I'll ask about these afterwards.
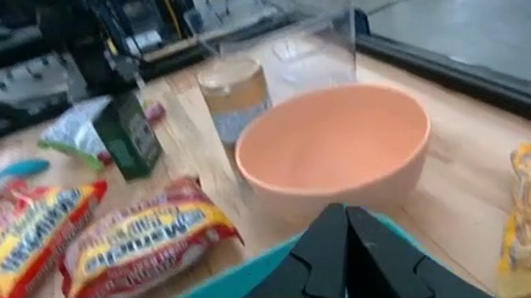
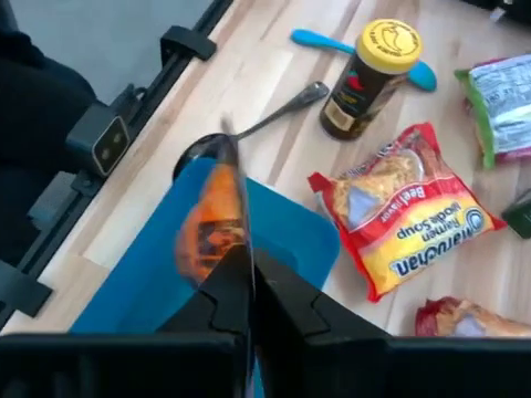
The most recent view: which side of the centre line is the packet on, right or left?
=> right
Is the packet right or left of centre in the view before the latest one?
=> left
